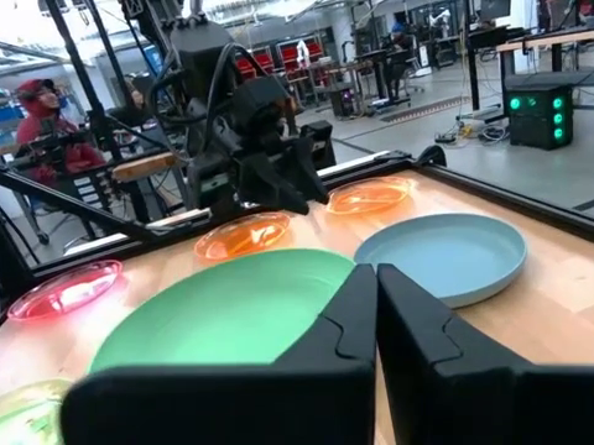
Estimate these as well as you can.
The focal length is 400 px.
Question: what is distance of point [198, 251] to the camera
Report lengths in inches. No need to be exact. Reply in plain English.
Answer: Seen from the camera, point [198, 251] lies at a depth of 26 inches.

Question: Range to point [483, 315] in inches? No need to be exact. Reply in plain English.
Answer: The estimated depth of point [483, 315] from the camera is 13 inches.

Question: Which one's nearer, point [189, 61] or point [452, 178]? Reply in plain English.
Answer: Checking point [189, 61] against point [452, 178], the one with less depth is point [189, 61].

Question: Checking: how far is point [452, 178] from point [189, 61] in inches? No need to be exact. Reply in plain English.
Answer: The estimated distance from point [189, 61] to point [452, 178] is 17 inches.

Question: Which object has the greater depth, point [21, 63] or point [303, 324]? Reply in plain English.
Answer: Between point [21, 63] and point [303, 324], the more distant from the lens is point [21, 63].

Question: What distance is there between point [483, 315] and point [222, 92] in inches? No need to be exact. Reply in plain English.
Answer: The vector from point [483, 315] to point [222, 92] has a length of 13 inches.

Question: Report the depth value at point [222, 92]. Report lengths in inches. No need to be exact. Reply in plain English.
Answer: Point [222, 92] has a depth from the camera of 17 inches.

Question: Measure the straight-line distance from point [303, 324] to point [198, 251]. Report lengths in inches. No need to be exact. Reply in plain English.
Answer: Taking depth into account, point [303, 324] and point [198, 251] are 12 inches apart.

